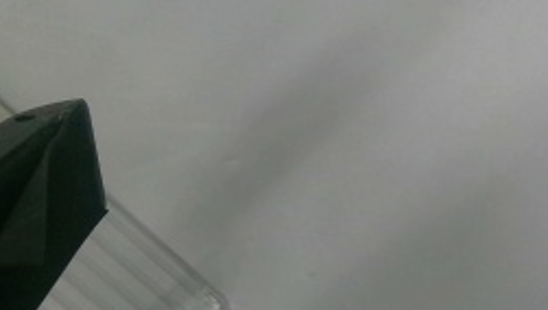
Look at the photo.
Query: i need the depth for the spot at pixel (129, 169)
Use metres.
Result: 0.181 metres
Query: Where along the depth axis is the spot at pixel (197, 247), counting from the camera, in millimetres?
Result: 188 millimetres
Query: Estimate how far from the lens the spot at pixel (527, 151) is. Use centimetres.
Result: 17.3 centimetres
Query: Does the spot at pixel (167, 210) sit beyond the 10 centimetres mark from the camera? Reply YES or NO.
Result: YES
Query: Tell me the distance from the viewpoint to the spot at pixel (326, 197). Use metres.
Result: 0.181 metres
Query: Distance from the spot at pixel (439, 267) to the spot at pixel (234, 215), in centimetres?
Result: 8.4 centimetres
